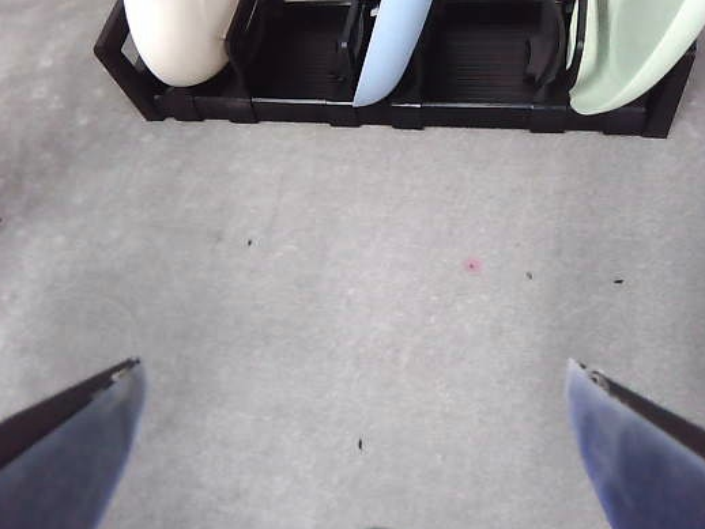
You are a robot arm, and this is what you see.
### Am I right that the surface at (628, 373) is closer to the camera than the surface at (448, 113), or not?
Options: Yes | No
Yes

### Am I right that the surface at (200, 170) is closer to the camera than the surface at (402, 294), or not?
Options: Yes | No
No

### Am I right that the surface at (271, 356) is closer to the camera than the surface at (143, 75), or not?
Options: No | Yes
Yes

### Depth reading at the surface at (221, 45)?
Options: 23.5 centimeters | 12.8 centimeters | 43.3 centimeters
43.3 centimeters

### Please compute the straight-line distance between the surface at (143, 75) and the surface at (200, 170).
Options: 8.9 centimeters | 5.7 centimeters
8.9 centimeters

